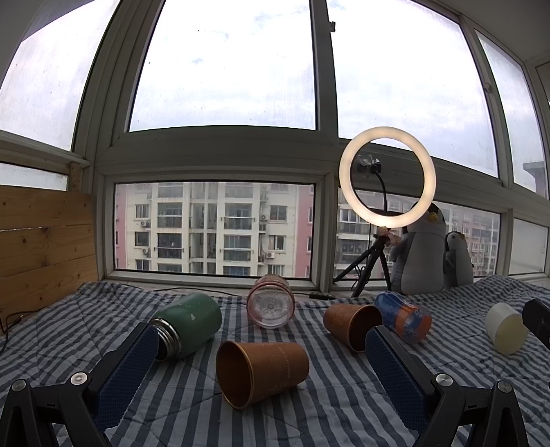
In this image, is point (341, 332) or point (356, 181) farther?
point (356, 181)

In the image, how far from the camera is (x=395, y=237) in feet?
2.162

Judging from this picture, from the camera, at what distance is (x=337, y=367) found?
0.969 ft

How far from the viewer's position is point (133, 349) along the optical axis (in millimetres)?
75

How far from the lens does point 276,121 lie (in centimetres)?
71.2

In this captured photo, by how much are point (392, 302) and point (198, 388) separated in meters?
0.361

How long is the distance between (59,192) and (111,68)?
49.6cm

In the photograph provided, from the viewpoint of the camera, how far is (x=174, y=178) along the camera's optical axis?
2.291ft

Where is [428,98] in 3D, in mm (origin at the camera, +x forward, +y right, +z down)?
(788, 617, -522)

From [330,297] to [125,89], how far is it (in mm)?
921

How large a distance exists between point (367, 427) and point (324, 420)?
46mm

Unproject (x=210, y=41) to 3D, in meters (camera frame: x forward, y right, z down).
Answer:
(0.690, -0.212, -0.643)

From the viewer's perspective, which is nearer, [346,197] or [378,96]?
[346,197]

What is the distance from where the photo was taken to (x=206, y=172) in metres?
0.691

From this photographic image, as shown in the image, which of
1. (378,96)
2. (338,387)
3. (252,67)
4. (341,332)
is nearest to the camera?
(338,387)

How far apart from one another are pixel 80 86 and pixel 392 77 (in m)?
1.105

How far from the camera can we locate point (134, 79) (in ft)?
2.141

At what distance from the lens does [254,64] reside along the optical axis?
2.308 ft

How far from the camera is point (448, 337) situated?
1.168 feet

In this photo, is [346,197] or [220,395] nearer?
[220,395]

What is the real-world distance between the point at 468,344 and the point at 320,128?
0.660 meters

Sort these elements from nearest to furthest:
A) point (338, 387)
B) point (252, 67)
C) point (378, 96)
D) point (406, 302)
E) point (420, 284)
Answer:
point (338, 387) < point (406, 302) < point (420, 284) < point (252, 67) < point (378, 96)

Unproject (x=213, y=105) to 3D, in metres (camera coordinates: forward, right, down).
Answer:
(0.698, -0.181, -0.366)
